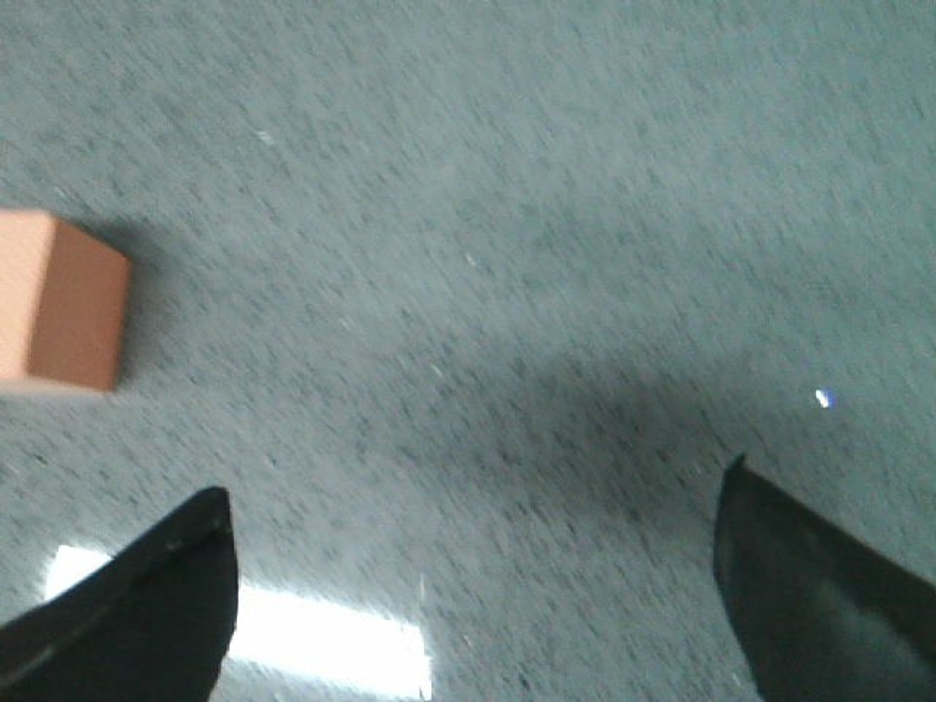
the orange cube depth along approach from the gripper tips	6.1 in
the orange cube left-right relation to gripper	left
